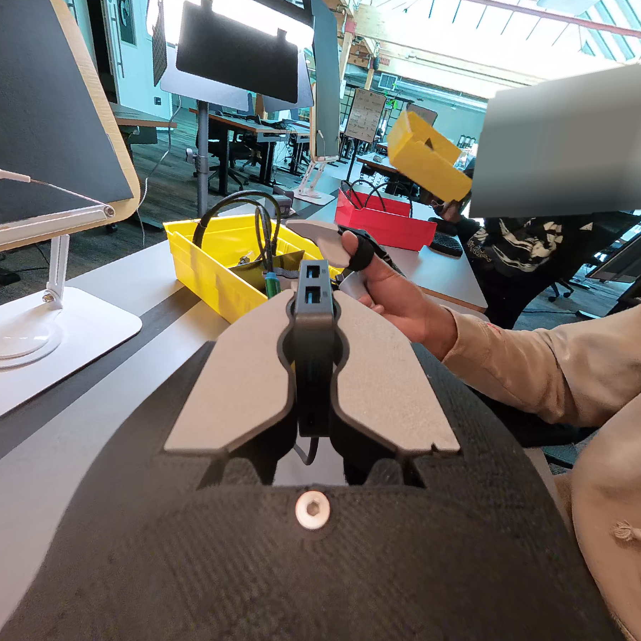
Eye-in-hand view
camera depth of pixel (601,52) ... 4.36 metres.
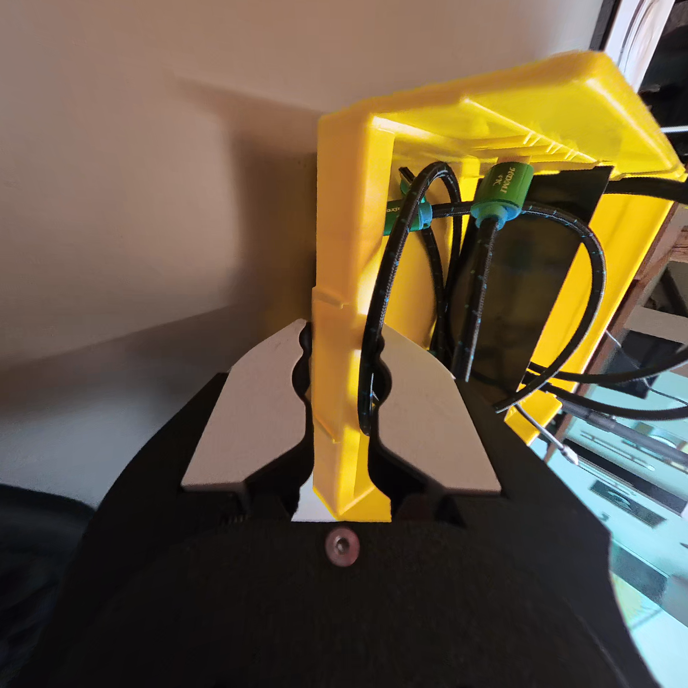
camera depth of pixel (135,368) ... 0.12 metres.
